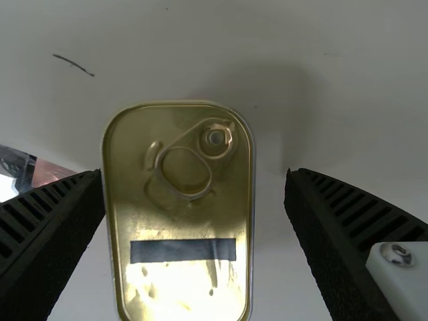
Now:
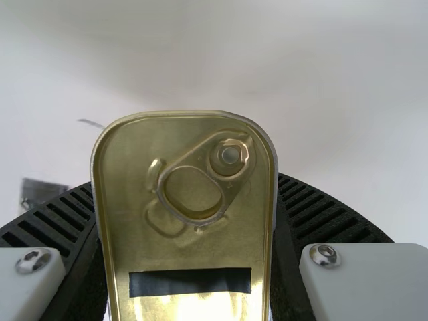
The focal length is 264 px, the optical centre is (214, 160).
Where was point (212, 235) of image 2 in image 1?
moved
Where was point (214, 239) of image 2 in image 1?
moved
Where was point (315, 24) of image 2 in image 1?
out of view
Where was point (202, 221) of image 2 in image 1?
moved
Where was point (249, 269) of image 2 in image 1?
moved
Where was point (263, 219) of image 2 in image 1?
moved
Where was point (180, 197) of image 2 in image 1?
moved
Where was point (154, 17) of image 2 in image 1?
out of view
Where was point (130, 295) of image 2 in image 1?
moved
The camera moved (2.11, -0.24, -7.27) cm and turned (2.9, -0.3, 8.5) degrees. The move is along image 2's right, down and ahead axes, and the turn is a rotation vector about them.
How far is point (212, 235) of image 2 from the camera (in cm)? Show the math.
In image 1: it moved, so can't triangulate
Estimated depth ≈ 8.0 cm
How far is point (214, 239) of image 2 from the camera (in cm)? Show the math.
In image 1: it moved, so can't triangulate
Estimated depth ≈ 8.1 cm
